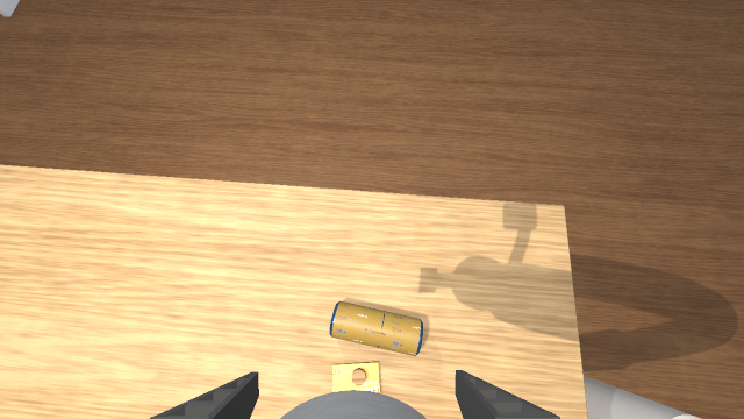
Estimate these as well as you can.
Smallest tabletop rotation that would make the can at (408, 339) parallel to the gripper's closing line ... 12°
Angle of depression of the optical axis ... 73°
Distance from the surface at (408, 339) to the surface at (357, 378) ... 0.099 m
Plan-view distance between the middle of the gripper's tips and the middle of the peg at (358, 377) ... 0.074 m
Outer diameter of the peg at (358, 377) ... 0.021 m
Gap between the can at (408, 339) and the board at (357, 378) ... 0.026 m
